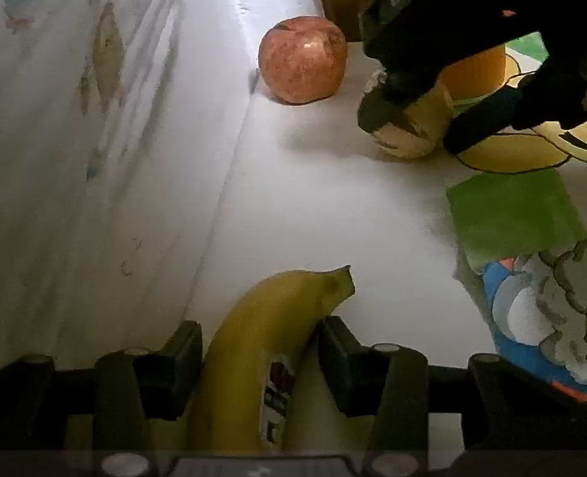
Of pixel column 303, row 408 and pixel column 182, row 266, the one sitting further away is pixel column 182, row 266.
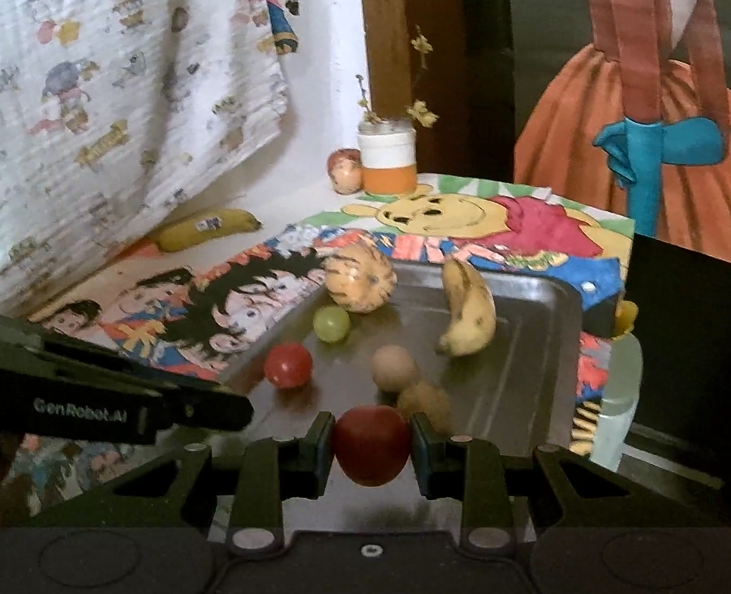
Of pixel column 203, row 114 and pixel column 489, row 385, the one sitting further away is pixel column 203, row 114.
